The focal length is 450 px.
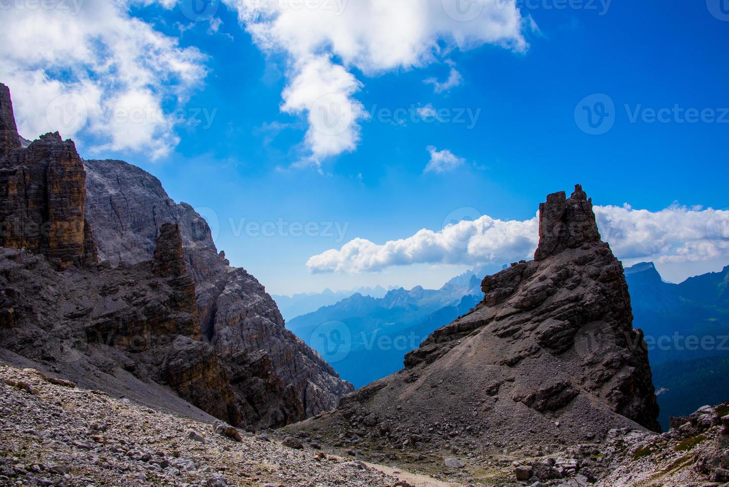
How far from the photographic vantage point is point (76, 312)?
73.4 m

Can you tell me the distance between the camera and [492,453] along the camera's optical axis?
58844 millimetres

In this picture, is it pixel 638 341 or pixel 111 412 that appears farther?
pixel 638 341

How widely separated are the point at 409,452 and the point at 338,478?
1333 inches

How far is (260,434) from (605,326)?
186 feet

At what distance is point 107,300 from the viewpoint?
261 feet

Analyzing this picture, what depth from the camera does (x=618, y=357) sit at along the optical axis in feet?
223

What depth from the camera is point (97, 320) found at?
73.9 metres

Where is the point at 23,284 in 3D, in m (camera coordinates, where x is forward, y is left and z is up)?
(70.06, 52.79, -6.41)

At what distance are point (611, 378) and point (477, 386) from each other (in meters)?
19.2

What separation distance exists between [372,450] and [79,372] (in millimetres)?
40865

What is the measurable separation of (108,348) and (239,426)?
25094 millimetres

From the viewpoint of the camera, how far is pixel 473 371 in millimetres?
76000

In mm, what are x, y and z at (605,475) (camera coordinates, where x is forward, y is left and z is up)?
(43844, -23281, -22417)

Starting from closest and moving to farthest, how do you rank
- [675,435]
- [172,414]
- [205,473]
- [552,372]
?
[205,473]
[675,435]
[172,414]
[552,372]

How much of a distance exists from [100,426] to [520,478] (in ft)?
132

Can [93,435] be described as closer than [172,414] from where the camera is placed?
Yes

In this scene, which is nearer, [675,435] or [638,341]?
[675,435]

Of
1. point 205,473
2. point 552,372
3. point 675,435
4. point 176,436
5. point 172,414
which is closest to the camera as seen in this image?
point 205,473

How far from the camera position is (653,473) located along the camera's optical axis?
1364 inches

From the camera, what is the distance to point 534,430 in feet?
200

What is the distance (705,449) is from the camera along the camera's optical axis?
3016 cm

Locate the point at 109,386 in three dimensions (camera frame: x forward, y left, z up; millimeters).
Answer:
(57812, 32600, -18217)
